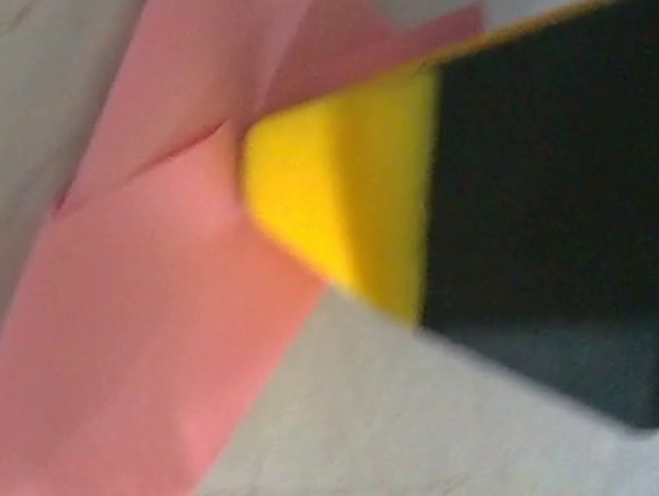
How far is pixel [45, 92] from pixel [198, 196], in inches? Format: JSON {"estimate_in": 1.2}
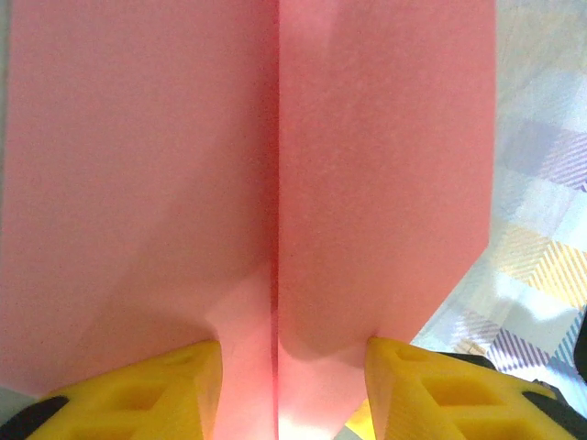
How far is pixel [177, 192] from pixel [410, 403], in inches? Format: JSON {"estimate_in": 2.2}
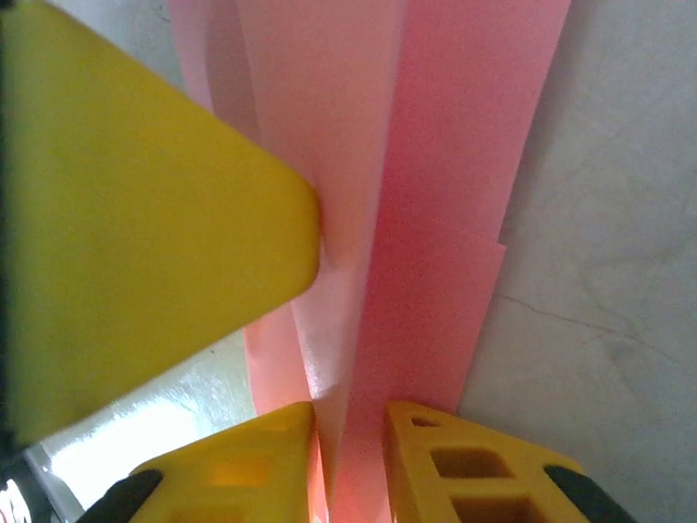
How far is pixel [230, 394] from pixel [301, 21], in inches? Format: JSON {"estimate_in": 4.1}
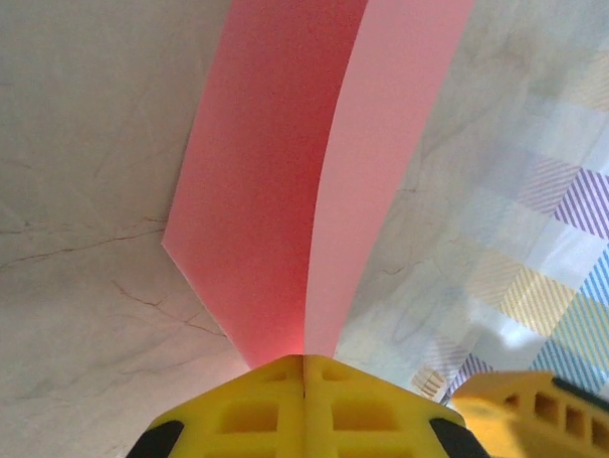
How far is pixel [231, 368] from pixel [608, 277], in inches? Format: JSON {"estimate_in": 24.9}
